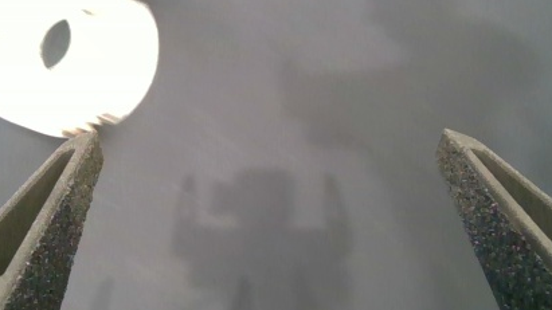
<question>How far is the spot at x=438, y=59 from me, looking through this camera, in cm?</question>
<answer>33.9</answer>
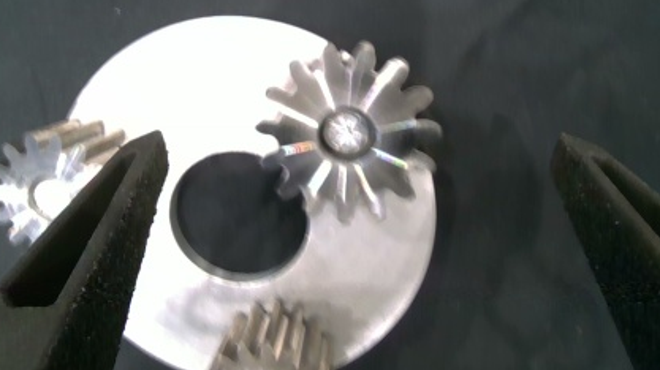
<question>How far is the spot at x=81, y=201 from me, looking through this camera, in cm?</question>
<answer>9.5</answer>
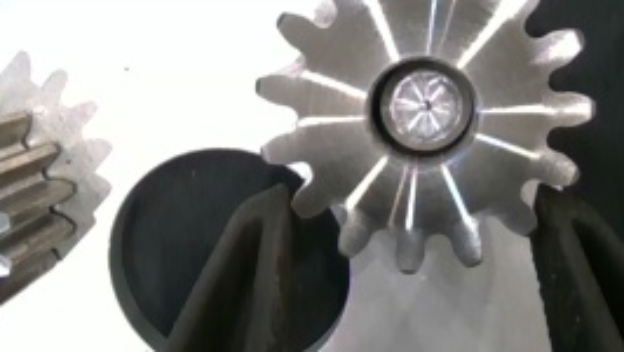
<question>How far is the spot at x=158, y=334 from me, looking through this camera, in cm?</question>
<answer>17.2</answer>
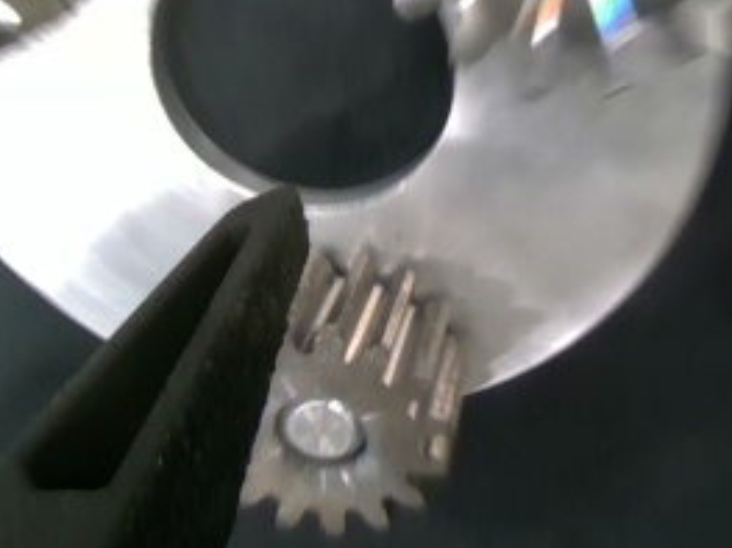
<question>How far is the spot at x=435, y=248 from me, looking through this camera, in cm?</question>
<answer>16.1</answer>
